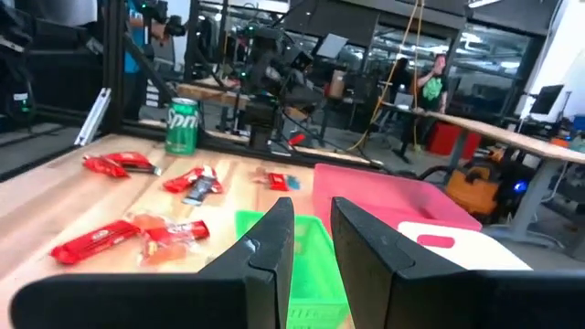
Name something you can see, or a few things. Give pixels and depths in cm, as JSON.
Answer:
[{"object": "worktop", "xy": [55, 196], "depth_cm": 42.2}, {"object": "pink bin", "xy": [384, 196], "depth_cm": 62.6}, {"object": "green bin", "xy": [315, 260], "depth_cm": 36.9}, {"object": "green can", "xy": [182, 126], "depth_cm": 63.9}]

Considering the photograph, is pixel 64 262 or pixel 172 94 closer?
pixel 64 262

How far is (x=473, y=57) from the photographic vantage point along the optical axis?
462.0cm

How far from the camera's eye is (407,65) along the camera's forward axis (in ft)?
13.962

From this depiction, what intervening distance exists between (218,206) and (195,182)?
76mm

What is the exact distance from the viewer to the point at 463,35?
180.88 inches

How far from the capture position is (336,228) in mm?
97

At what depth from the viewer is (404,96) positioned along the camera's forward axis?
169.64 inches

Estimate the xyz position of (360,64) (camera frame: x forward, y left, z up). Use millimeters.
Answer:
(4479, -1046, 1490)

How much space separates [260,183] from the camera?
0.620 m

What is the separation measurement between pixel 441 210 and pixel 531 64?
5.433 metres

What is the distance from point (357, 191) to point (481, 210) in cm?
279.4

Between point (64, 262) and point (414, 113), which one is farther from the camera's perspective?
point (414, 113)

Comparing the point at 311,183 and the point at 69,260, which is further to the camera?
the point at 311,183

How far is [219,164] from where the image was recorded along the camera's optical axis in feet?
2.222

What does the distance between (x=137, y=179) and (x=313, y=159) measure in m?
0.427

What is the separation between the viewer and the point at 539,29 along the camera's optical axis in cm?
442.2

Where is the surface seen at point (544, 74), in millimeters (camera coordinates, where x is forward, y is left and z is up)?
(4195, -3607, 1265)
